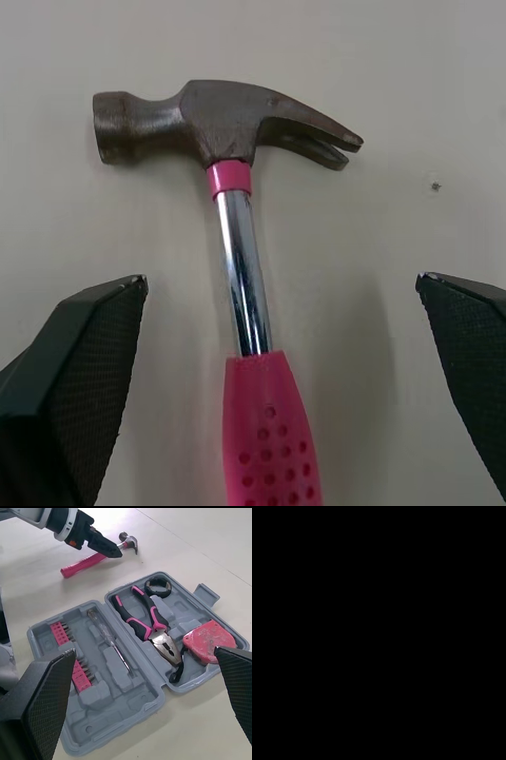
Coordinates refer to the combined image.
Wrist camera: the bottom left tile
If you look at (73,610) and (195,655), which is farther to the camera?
(73,610)

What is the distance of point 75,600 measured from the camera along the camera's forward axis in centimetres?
37.3

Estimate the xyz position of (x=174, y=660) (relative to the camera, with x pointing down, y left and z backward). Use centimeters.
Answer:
(3.3, -6.1, -26.1)

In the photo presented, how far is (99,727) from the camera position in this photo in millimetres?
228

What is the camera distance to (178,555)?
1.430 feet

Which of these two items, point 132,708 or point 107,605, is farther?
point 107,605

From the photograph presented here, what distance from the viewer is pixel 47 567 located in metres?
0.445

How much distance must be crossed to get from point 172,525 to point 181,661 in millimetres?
410

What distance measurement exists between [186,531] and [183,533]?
1.5 centimetres

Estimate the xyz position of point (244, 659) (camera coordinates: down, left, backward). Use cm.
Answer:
(0.9, -4.4, -7.6)

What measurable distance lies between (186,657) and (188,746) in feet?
0.335

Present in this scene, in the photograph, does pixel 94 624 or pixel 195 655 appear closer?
pixel 195 655

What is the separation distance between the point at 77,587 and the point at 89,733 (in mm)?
267

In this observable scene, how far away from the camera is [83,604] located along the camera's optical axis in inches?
13.02

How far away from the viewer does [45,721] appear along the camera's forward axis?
0.217 feet

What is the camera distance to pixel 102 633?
30.0cm

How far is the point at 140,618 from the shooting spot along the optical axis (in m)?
0.317
